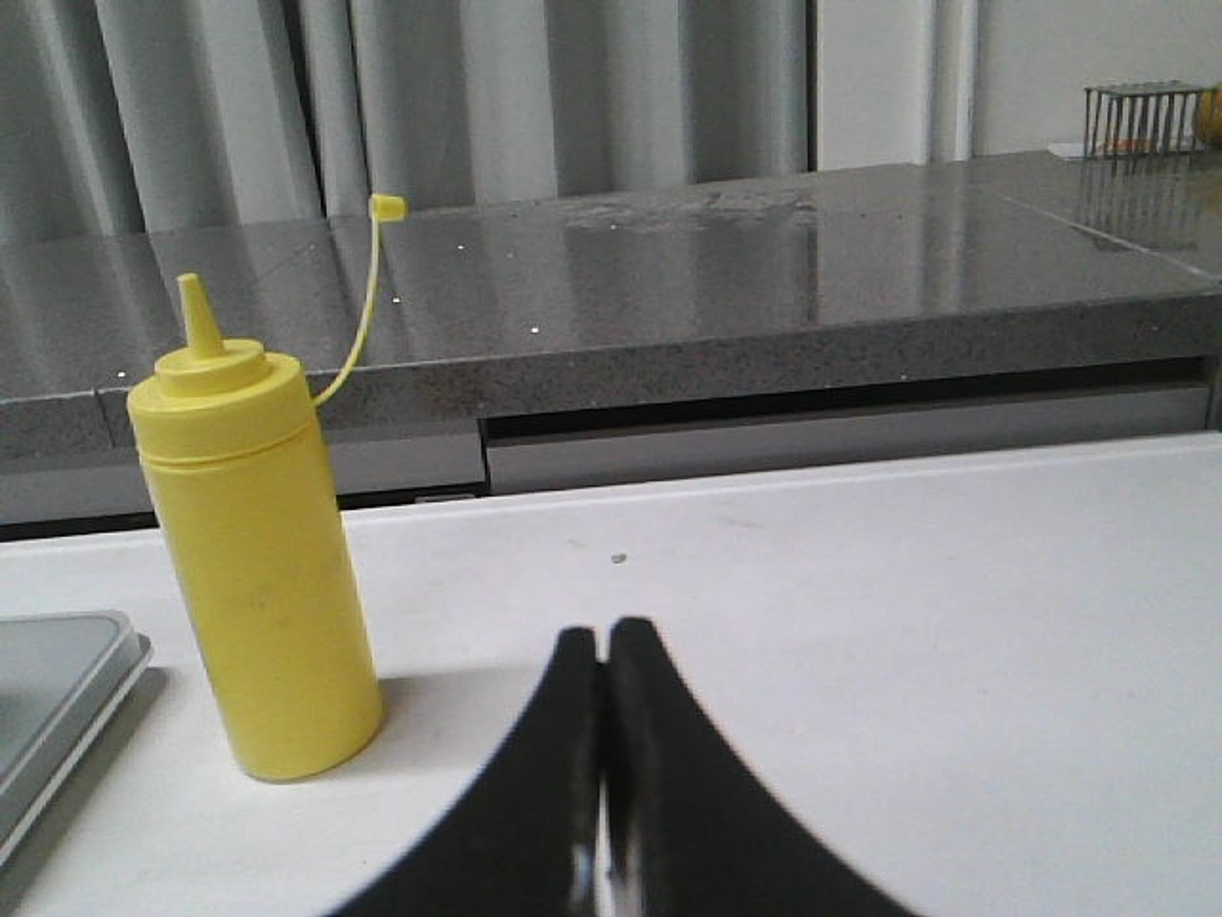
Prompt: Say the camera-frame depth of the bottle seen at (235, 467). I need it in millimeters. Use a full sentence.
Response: From the lens, the bottle seen at (235, 467) is about 333 millimeters away.

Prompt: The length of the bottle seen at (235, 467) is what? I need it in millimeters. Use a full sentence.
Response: Physically, the bottle seen at (235, 467) is about 204 millimeters in length.

